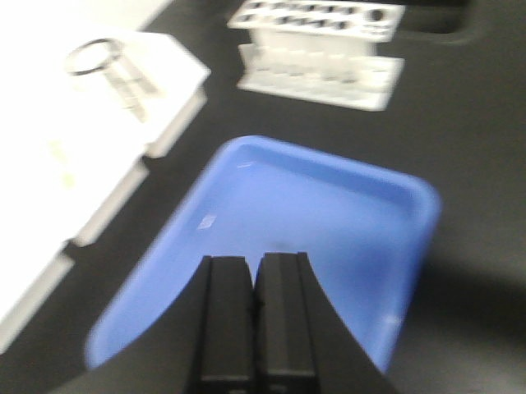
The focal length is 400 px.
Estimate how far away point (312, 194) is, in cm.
49.1
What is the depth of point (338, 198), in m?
0.478
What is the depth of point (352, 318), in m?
0.393
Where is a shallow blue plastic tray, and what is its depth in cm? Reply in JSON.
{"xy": [267, 194], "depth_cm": 50.7}
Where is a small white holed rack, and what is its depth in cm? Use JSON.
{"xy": [311, 52], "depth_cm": 55.7}
